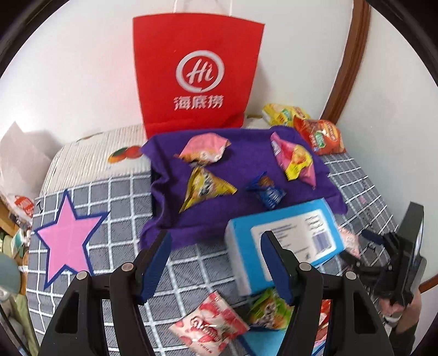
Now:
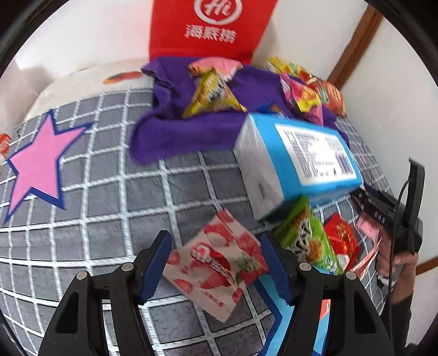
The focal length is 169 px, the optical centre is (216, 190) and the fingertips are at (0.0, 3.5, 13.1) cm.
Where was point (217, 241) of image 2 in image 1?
[208, 315]
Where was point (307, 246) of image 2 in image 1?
[272, 319]
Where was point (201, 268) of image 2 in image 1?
[197, 331]
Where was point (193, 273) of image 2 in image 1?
[192, 333]
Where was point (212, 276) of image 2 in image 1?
[204, 336]
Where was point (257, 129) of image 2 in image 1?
[236, 237]
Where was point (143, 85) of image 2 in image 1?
[143, 167]
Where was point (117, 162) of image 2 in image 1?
[132, 254]
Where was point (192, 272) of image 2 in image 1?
[191, 333]
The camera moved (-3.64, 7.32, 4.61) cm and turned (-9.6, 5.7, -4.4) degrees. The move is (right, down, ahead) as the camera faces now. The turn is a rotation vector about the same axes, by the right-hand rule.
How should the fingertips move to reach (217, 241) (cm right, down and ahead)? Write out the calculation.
In image 1: (208, 315)
Lens distortion: too large to triangulate
Estimated depth: about 12.6 cm
Right of the camera = (x - centre x) * depth / focal length = (217 - 216) * 12.6 / 169 = 0.1 cm
Down from the camera = (y - centre y) * depth / focal length = (241 - 190) * 12.6 / 169 = 3.8 cm
Offset = (right, down, depth) - fingertips = (0.1, 3.8, 12.6) - (0.0, 3.5, 13.1) = (0.1, 0.3, -0.5) cm
If I closed now, would that point be between the fingertips? yes
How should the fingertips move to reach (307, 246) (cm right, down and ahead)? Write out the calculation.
In image 1: (272, 319)
Lens distortion: noticeable, but triangulation still works here
Corrected for the turn = (272, 319) rotated by (9.6, -5.7, 4.4) degrees = (241, 279)
Disparity in x = 241 - 307 = -66 px
Pixels from centre = 241 - 216 = 25 px
Depth = (focal length * move right - pixels from centre * move ahead) / disparity = (169 * (-3.64) - 25 * 4.61) / (-66) = (-615.16 - 115.25) / (-66) = -730.41 / (-66) = 11.1 cm
Right of the camera: about 7.1 cm
Down from the camera: about 4.3 cm
Offset = (right, down, depth) - fingertips = (7.1, 4.3, 11.1) - (0.0, 3.5, 13.1) = (7.1, 0.8, -2.0) cm
If I closed now, would that point be between the fingertips? no
